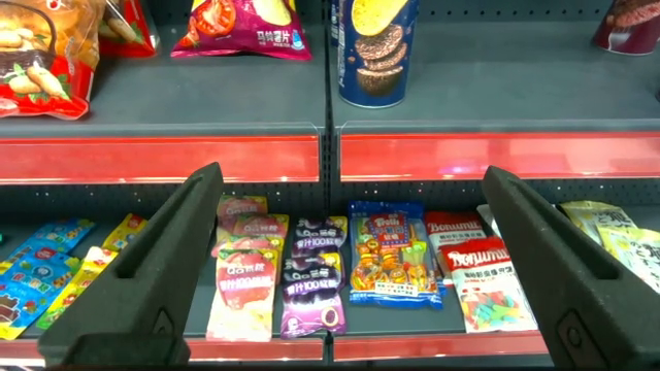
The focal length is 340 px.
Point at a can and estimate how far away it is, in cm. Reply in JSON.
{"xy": [376, 22], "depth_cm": 26.0}
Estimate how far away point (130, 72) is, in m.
0.378
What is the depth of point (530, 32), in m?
0.469
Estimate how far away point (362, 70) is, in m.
0.291
